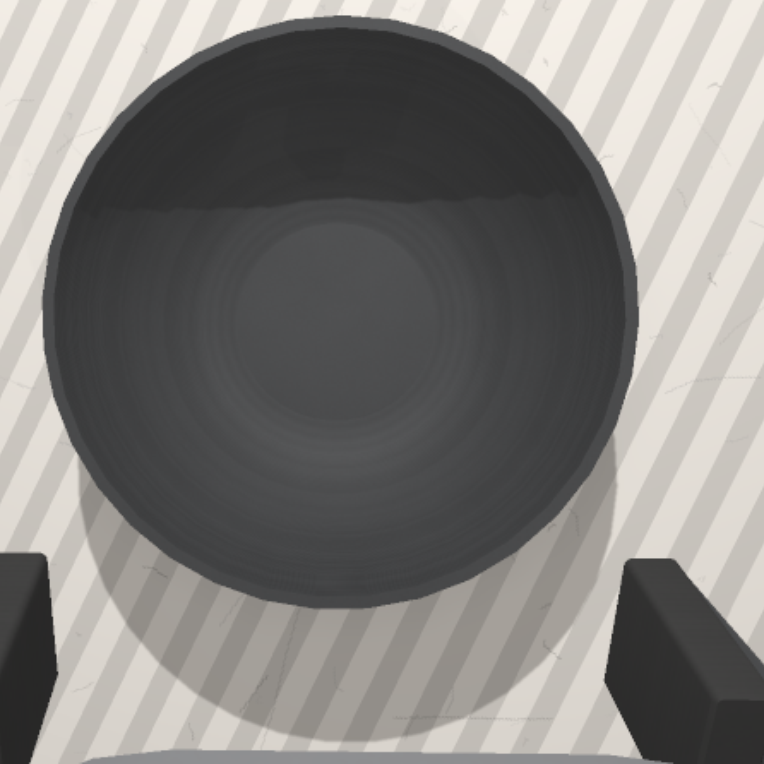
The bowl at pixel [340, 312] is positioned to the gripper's right.
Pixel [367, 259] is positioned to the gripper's right.
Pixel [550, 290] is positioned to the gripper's right.
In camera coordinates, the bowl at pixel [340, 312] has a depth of 26.2 cm.
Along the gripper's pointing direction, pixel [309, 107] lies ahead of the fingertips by 14.4 cm.
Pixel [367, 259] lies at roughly 26.1 cm from the camera.
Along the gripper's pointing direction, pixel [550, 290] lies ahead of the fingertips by 11.9 cm.
